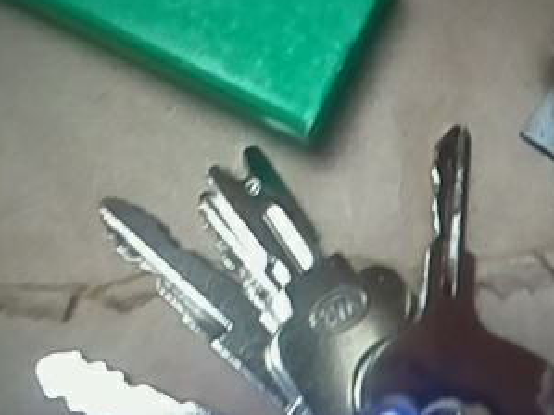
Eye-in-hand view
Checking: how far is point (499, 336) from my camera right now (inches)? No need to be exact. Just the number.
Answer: 3
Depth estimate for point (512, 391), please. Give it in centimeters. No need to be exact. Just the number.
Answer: 8
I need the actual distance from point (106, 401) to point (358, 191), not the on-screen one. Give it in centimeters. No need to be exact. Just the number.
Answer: 5
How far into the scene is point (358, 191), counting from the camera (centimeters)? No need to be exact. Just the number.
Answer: 9
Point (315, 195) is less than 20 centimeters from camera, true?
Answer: Yep.
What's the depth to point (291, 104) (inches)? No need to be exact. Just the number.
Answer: 3
